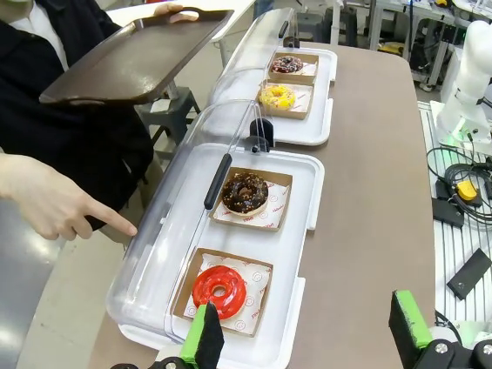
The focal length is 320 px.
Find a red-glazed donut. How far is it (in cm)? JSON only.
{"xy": [219, 276], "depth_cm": 51.9}
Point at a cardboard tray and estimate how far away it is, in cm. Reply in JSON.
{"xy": [186, 291], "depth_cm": 51.5}
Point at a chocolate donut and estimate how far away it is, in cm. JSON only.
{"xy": [245, 191], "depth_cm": 62.3}
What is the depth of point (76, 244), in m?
1.614
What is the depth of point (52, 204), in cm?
31.1
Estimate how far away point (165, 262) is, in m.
0.473
